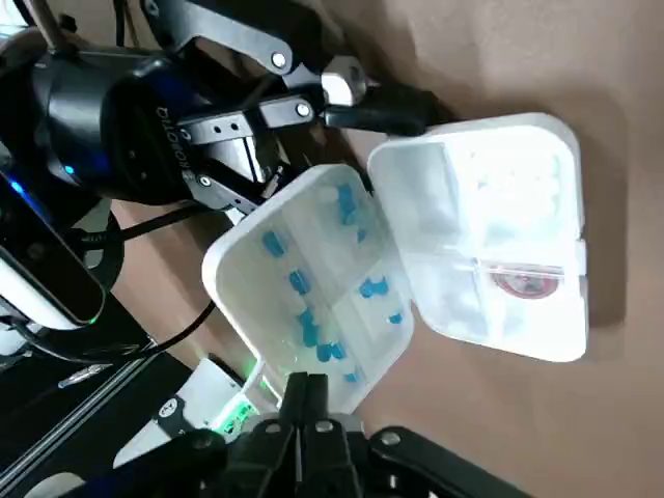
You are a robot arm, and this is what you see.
[request] What depth would a depth sensor at the camera report for pixel <284, 107>? Give it in m.
[reply] 0.151 meters
[request] Estimate, in the real 3D scene, the distance from pixel <36, 313> to pixel <219, 39>. Give it in m.
[reply] 0.142 meters
[request] Depth-wise, how much farther is pixel <505, 412> than pixel <219, 39>? Give it in m.
[reply] 0.115 meters
[request] Would you say pixel <445, 292> is behind pixel <305, 111>, depth-wise, from the camera's view?
[reply] Yes
[request] Now find how far pixel <297, 360> is from pixel <505, 412>. Give it in m.
[reply] 0.162 meters
[request] how far away is pixel <297, 360> from the camera in this shot
Give it in m.
[reply] 0.172 meters
[request] Tell me the distance from the viewpoint to pixel <36, 313>. Give it in m.
[reply] 0.177 meters
[request] Please estimate how far pixel <305, 111> lies from pixel <284, 107>. Give it in m.
[reply] 0.008 meters
